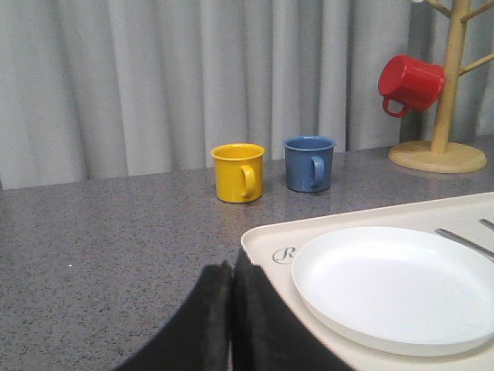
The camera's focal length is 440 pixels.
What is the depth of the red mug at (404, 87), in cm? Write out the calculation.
Real size ≈ 9.6 cm
Opposite edges: (379, 80), (437, 97)
Apparent size = √((437 − 379)² + (97 − 80)²) = 60 px
Distance = focal length × real size ÷ apparent size = 440 × 9.6 ÷ 60 = 70.4 cm
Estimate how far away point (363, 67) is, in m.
0.818
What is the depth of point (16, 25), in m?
0.652
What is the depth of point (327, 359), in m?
0.074
